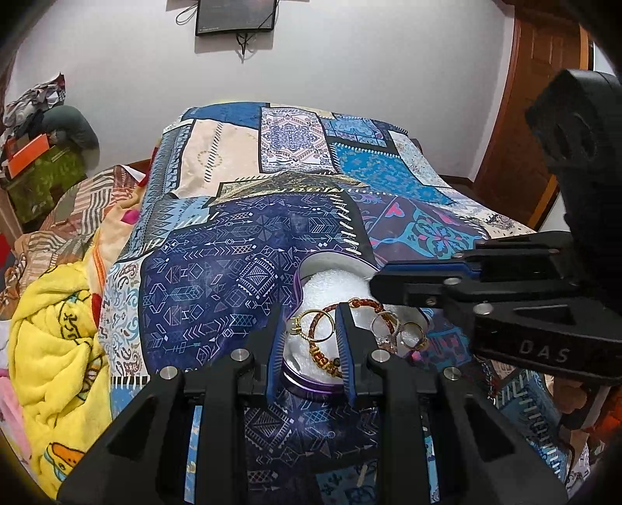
In the depth comparison of the patchwork bedspread @ (233, 256) and the purple heart-shaped box @ (311, 385), the closer one is the purple heart-shaped box.
In the depth comparison of the spot at (350, 348) and the spot at (135, 105), the closer one is the spot at (350, 348).
In the depth comparison of the spot at (214, 237) and the spot at (240, 65), the closer one is the spot at (214, 237).
In the depth comparison of the spot at (330, 354) and the spot at (466, 217), the closer one is the spot at (330, 354).
As far as I can tell, the spot at (273, 190) is 0.269 metres from the camera.
The distance separating the purple heart-shaped box @ (311, 385) and the patchwork bedspread @ (233, 256) is roughly 0.121 metres.
